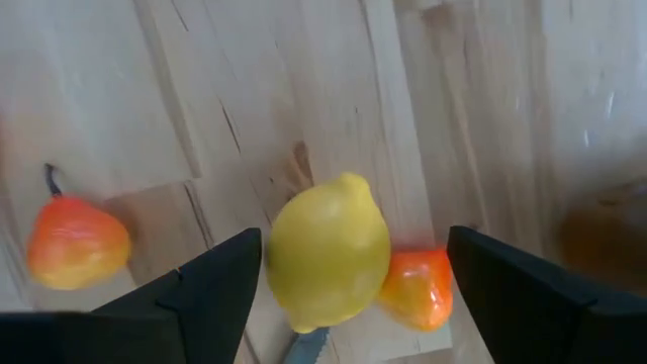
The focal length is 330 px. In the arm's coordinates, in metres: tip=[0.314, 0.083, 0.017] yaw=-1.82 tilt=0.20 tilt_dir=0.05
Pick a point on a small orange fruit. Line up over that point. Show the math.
Small orange fruit: at (417, 288)
Spot straight below the gripper: (361, 238)
Error right in the image ~ 0.021 m
Error up in the image ~ -0.021 m
Image right, in the arm's axes = (cos(yaw), sin(yaw)) = (cos(-1.82), sin(-1.82)) = (-0.247, -0.969)
Image up, in the arm's axes = (-sin(yaw), cos(yaw)) = (0.969, -0.247)
Move = error right * image right + error up * image up = 0.021 * (-0.247, -0.969) + (-0.021) * (0.969, -0.247) = (-0.026, -0.015) m
New position = tip + move = (0.314, 0.083) + (-0.026, -0.015) = (0.288, 0.068) m
Distance to move = sqrt((-0.026)**2 + (-0.015)**2) = 0.030 m
Lined up already (within 0.02 m)? 0.030 >= 0.02, so no
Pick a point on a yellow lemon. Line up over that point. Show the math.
Yellow lemon: at (328, 251)
Spot straight below the gripper: (361, 238)
Error right in the image ~ -0.011 m
Error up in the image ~ -0.002 m
Image right, in the arm's axes = (cos(yaw), sin(yaw)) = (cos(-1.82), sin(-1.82)) = (-0.247, -0.969)
Image up, in the arm's axes = (-sin(yaw), cos(yaw)) = (0.969, -0.247)
Move = error right * image right + error up * image up = -0.011 * (-0.247, -0.969) + (-0.002) * (0.969, -0.247) = (0.001, 0.011) m
New position = tip + move = (0.314, 0.083) + (0.001, 0.011) = (0.315, 0.094) m
Distance to move = sqrt(0.001**2 + 0.011**2) = 0.011 m
Lined up already (within 0.02 m)? 0.011 < 0.02, so yes
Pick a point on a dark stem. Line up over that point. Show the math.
Dark stem: at (51, 182)
Spot straight below the gripper: (361, 238)
Error right in the image ~ -0.129 m
Error up in the image ~ 0.013 m
Image right, in the arm's axes = (cos(yaw), sin(yaw)) = (cos(-1.82), sin(-1.82)) = (-0.247, -0.969)
Image up, in the arm's axes = (-sin(yaw), cos(yaw)) = (0.969, -0.247)
Move = error right * image right + error up * image up = -0.129 * (-0.247, -0.969) + 0.013 * (0.969, -0.247) = (0.044, 0.122) m
New position = tip + move = (0.314, 0.083) + (0.044, 0.122) = (0.358, 0.205) m
Distance to move = sqrt(0.044**2 + 0.122**2) = 0.130 m
Lined up already (within 0.02 m)? 0.130 >= 0.02, so no
